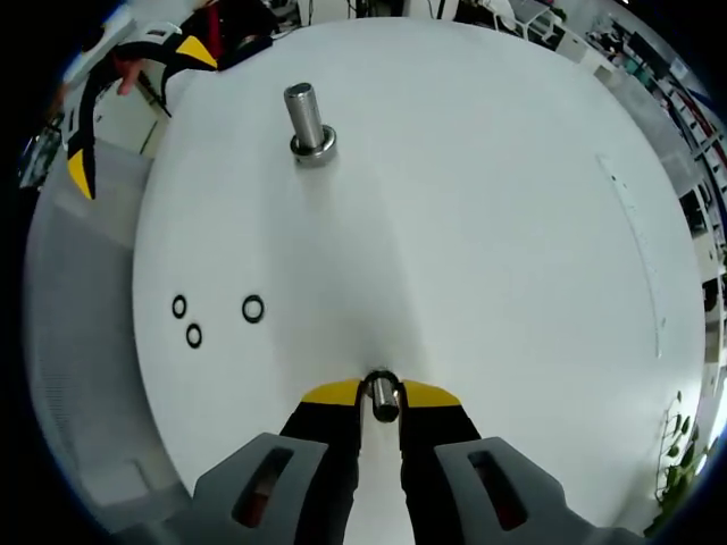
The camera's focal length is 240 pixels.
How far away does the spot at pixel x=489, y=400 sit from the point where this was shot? 12.7 cm
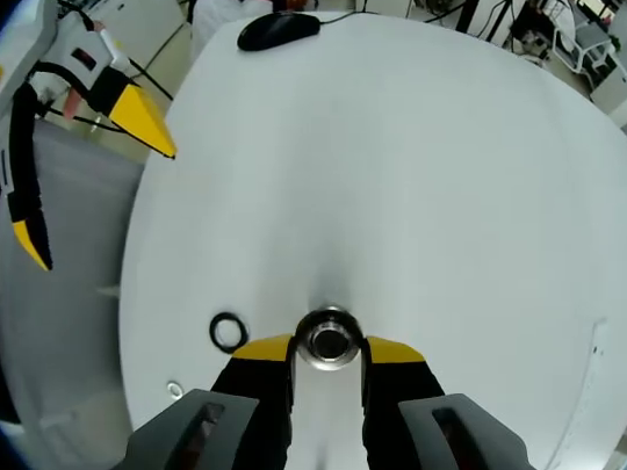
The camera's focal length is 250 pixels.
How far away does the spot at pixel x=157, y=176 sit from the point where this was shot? 21.4 cm
